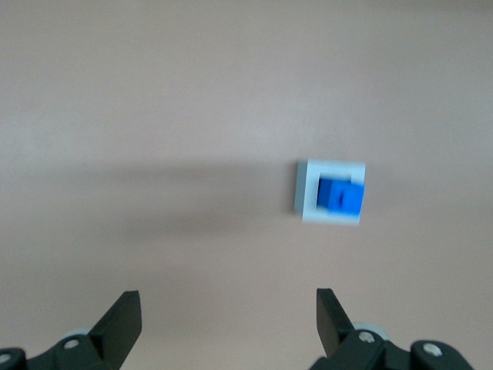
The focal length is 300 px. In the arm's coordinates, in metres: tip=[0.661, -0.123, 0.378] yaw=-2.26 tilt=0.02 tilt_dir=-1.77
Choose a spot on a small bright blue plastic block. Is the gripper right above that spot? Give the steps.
Small bright blue plastic block: at (340, 196)
Spot straight below the gripper: (241, 190)
Offset right in the picture ≈ 0.137 m
Offset up in the picture ≈ 0.007 m (as if seen from straight overhead; perspective puts the point's pixel below the landing spot)
Picture right, in the arm's axes = (cos(yaw), sin(yaw)) = (cos(-2.26), sin(-2.26)) = (-0.636, -0.772)
Picture up, in the arm's axes = (-sin(yaw), cos(yaw)) = (0.772, -0.636)
Move = offset right × picture right + offset up × picture up = 0.137 × (-0.636, -0.772) + 0.007 × (0.772, -0.636) = (-0.082, -0.110) m
Goal = tip + move = (0.661, -0.123) + (-0.082, -0.110) = (0.579, -0.233) m
Length of the move = √((-0.082)² + (-0.110)²) = 0.137 m
Lined up (within 0.02 m)? 0.137 ≥ 0.02, so no
